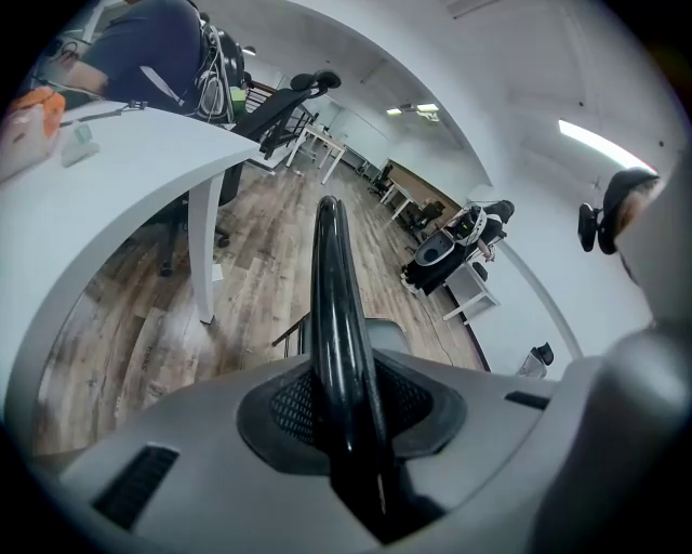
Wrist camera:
Tell me if the spot at pixel column 249, row 167 is beyond 4.2 m from the camera. True or false? false
From the viewpoint of this shot, is the spot at pixel column 248, row 146 under 0.12 m away? True or false? false
Estimate depth: the spot at pixel column 240, row 222. 1.10 m
